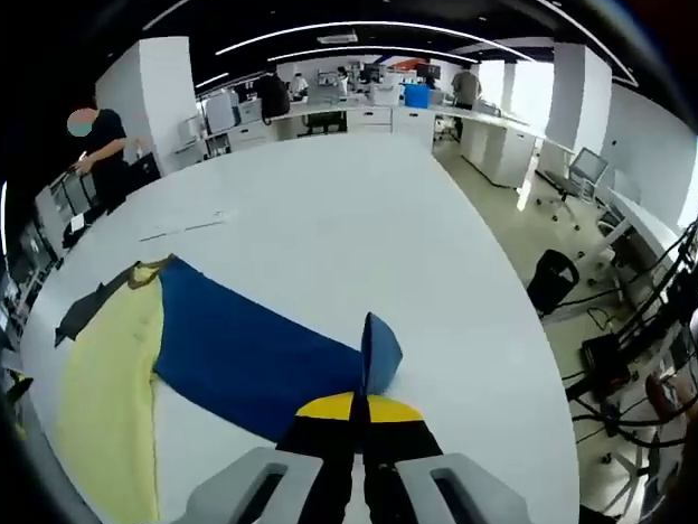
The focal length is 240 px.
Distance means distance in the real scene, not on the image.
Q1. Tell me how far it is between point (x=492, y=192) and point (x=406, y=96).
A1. approx. 132.5 centimeters

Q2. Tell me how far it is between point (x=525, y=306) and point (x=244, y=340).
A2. approx. 30.7 centimeters

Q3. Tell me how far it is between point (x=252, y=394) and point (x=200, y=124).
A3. approx. 284.9 centimeters

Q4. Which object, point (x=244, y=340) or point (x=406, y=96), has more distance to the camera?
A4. point (x=406, y=96)

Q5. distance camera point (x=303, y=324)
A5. approx. 22.3 centimeters

